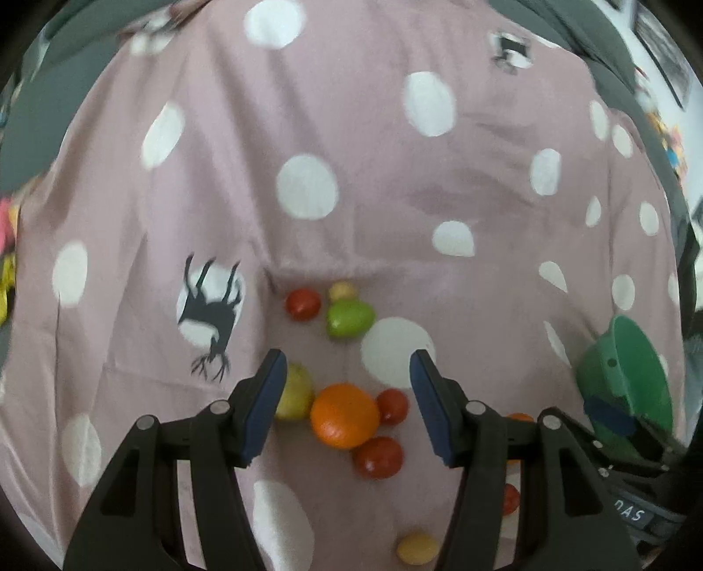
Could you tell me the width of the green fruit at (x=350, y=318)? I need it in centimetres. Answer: 4.0 cm
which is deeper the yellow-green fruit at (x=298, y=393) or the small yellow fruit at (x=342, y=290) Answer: the small yellow fruit
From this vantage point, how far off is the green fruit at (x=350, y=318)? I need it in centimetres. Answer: 21.2 cm
